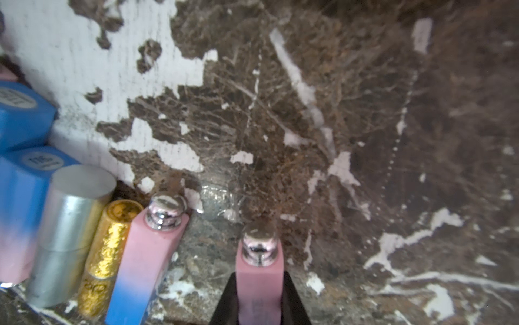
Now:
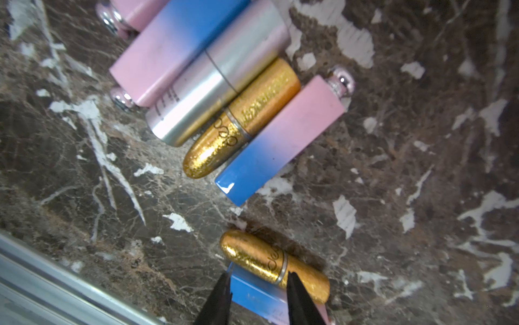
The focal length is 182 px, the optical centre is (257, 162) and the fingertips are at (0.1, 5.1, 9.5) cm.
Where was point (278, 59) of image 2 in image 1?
[103, 214]
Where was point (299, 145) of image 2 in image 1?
[150, 278]
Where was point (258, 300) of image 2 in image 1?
out of view
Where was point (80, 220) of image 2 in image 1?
out of view
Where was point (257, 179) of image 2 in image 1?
[138, 310]
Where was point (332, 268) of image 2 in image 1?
out of view
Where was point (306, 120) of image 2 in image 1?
[143, 258]
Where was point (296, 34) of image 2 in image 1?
[126, 167]
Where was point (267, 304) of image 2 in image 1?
out of view
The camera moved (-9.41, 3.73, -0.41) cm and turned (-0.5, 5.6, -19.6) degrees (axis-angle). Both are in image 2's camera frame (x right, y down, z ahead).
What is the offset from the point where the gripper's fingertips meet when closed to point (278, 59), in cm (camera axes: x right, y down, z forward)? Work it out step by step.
In image 1: (103, 214)
Lens distortion: small
Without the rotation = (103, 214) rotated by (0.5, -5.6, 19.6) degrees = (61, 154)
Disparity in x = 61 - 278 = -217 px
Pixels from centre = 61 - 257 = -196 px
Depth = (focal length · move right - pixels from centre · move ahead) / disparity = (182 · (-9.41) - (-196) · (-0.41)) / (-217) = (-1712.62 - 80.36) / (-217) = -1792.98 / (-217) = 8.3 cm
Right of the camera ≈ 1.0 cm
Down from the camera ≈ -4.3 cm
From the fingertips = (right, down, depth) - fingertips = (1.0, -4.3, 8.3) - (0.1, 5.1, 9.5) = (0.9, -9.4, -1.2) cm
Between the fingers? no
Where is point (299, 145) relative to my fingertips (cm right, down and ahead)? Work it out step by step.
In image 1: (150, 278)
Lens distortion: small
Without the rotation = (150, 278) rotated by (0.5, -5.6, 19.6) degrees = (89, 236)
Disparity in x = 89 - 299 = -210 px
Pixels from centre = 89 - 257 = -168 px
Depth = (focal length · move right - pixels from centre · move ahead) / disparity = (182 · (-9.41) - (-168) · (-0.41)) / (-210) = (-1712.62 - 68.88) / (-210) = -1781.5 / (-210) = 8.5 cm
Right of the camera = (x - centre x) · depth / focal length = (299 - 257) · 8.5 / 182 = 2.0 cm
Down from the camera = (y - centre y) · depth / focal length = (145 - 162) · 8.5 / 182 = -0.8 cm
From the fingertips = (right, down, depth) - fingertips = (2.0, -0.8, 8.5) - (0.1, 5.1, 9.5) = (1.9, -5.9, -1.0) cm
Between the fingers? no
